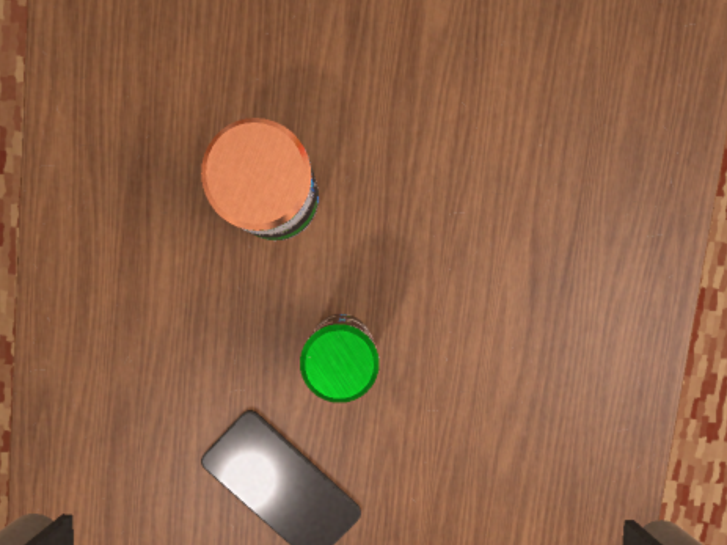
Gripper-to-can at pixel 261,179 alignment offset, please.
1: 6.1 centimetres to the left, then 11.4 centimetres down 2: 6.1 centimetres to the left, then 11.4 centimetres up 3: 6.1 centimetres to the right, then 11.4 centimetres down 4: 6.1 centimetres to the right, then 11.4 centimetres up
2
Across and up/down, how far is pixel 514,278 from where the TCP is pointing?
1: 14.1 centimetres to the left, then 4.8 centimetres up 2: 14.1 centimetres to the left, then 4.8 centimetres down 3: 14.1 centimetres to the right, then 4.8 centimetres down 4: 14.1 centimetres to the right, then 4.8 centimetres up
4
Is the gripper currently to the right of the phone, so that it must move left?
1: No 2: Yes
2
In the photo, does pixel 368,173 appear to the left of the hand?
1: Yes 2: No
2
